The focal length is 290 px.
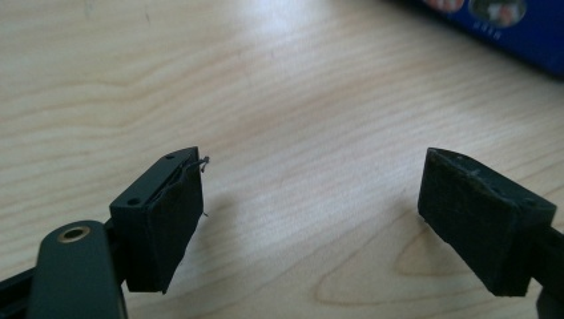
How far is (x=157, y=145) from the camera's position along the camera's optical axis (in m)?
0.13

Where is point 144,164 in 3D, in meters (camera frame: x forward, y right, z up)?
(0.123, -0.059, -0.002)

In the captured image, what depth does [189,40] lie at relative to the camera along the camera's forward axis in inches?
6.20

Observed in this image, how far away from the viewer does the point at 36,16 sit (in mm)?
177

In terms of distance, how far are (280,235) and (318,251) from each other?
0.049ft

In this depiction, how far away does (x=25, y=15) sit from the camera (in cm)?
17.8

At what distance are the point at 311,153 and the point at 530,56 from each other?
4.15 inches

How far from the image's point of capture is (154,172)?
0.08 metres

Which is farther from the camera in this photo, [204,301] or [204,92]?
[204,92]

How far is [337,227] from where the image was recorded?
0.345 feet

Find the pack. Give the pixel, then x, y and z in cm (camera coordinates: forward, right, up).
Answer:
[512, 25], at (12.2, 9.8, 5.7)

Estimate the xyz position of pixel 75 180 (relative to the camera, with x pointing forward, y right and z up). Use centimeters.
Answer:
(12.2, -8.8, -0.9)

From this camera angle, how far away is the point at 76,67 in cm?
15.4

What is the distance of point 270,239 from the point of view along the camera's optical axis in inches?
4.11

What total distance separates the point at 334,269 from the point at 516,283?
0.163 ft

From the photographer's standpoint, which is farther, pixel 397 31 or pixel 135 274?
pixel 397 31

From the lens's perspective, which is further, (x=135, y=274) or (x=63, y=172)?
(x=63, y=172)

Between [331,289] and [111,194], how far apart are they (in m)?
0.09
